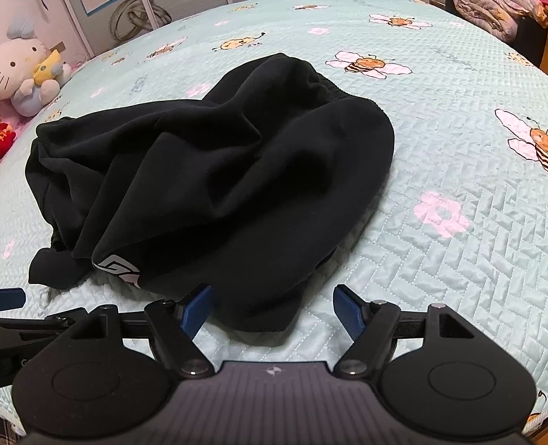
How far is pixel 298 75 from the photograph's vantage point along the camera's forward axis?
0.756 feet

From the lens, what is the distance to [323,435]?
40 mm

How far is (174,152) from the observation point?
0.164 meters

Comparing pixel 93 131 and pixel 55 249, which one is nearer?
pixel 93 131

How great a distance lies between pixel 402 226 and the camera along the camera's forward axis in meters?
0.212

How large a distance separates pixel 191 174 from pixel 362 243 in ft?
0.465

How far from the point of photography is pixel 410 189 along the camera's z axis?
0.757 feet

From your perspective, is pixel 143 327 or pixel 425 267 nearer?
pixel 143 327

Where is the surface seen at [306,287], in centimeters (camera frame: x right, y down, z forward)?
(2.5, 5.0, 20.0)

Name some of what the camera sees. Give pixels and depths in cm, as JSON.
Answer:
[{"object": "logo", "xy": [118, 269], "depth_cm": 20.9}, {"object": "pale green quilt", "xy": [454, 242], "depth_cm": 19.2}]

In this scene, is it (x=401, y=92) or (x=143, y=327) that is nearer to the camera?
(x=143, y=327)

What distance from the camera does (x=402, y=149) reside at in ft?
0.854

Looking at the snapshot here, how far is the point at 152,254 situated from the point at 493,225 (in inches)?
12.01

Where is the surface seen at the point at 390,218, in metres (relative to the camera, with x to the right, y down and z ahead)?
(0.102, -0.004, 0.219)

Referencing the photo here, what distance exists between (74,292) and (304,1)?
112.7 cm

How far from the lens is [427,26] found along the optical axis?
49.8cm

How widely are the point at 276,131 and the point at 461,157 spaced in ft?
0.691

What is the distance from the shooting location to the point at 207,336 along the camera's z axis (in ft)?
0.628
